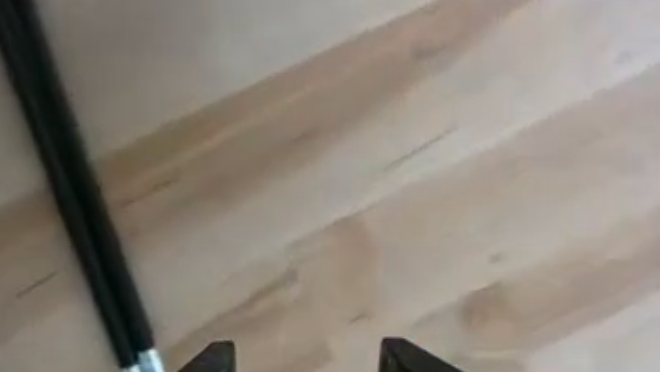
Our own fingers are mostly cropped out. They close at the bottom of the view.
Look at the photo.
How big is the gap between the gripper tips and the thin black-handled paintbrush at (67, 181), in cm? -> 8.6 centimeters.
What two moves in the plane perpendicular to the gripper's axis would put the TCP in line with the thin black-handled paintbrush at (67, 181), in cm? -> Left: 5.9 centimeters, then up: 2.0 centimeters.
